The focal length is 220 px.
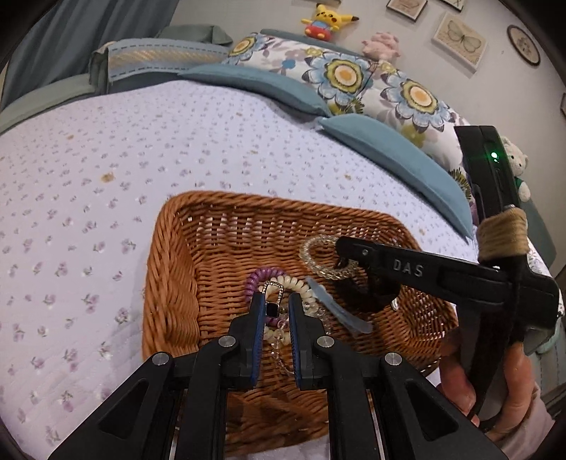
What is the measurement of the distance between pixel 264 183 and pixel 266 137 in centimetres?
23.6

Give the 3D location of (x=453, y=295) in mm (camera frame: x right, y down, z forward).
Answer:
(80, 25, 73)

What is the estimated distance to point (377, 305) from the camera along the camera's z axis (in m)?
0.190

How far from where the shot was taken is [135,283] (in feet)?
0.527

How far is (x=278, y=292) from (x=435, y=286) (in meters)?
0.116

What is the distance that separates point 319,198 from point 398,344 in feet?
0.854

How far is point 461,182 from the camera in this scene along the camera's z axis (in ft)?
2.018

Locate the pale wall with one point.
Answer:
(406, 24)

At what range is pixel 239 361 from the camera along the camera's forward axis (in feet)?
0.226

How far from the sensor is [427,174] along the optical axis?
551 mm

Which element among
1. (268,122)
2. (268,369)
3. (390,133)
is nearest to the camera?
(268,369)

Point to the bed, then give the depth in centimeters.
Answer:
[148, 148], 29.7 centimeters

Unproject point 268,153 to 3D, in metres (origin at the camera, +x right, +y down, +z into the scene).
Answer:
(-0.022, -0.196, 0.454)

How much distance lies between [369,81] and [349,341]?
3.222 ft

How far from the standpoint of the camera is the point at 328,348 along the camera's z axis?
7.2cm

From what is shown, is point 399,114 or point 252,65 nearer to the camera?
point 399,114

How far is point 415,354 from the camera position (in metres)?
0.169

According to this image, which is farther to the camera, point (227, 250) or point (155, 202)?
point (155, 202)

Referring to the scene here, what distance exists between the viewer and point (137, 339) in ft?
0.427
